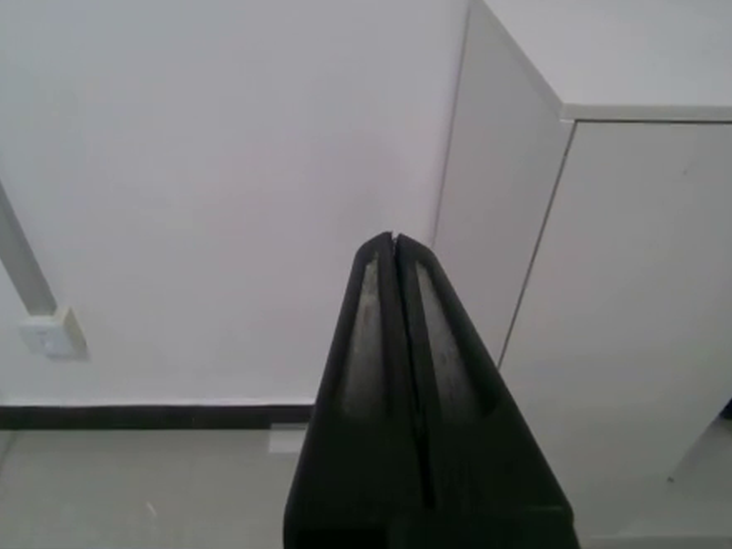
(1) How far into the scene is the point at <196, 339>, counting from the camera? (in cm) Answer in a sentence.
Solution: Along the camera's viewing axis, the point at <196, 339> is 82.6 centimetres out.
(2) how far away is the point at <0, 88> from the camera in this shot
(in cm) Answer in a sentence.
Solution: The camera sees the point at <0, 88> at a depth of 55.9 centimetres.
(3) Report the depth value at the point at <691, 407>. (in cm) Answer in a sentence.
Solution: The point at <691, 407> is at a depth of 52.9 centimetres.
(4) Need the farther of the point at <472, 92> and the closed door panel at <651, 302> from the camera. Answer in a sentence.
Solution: Out of the point at <472, 92> and the closed door panel at <651, 302>, the one further from the camera is the point at <472, 92>.
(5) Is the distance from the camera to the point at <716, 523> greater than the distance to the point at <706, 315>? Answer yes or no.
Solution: yes
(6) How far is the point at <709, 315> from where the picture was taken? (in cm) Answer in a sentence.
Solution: The range from the camera to the point at <709, 315> is 43.5 centimetres.
